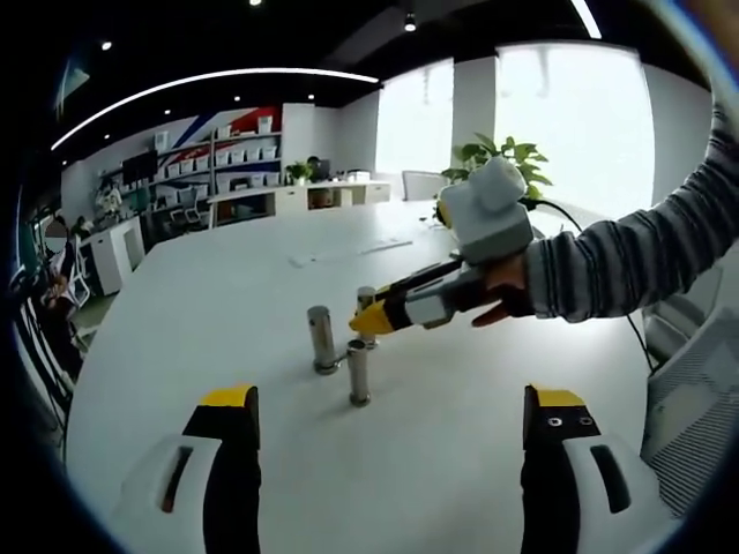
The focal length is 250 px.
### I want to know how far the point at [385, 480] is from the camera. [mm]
About 127 mm.

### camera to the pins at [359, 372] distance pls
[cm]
About 17.2 cm.

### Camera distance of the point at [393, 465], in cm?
About 13.8 cm.

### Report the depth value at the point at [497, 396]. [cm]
About 19.4 cm.

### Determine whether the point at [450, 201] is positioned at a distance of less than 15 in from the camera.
Yes.

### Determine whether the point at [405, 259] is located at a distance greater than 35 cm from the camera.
Yes.

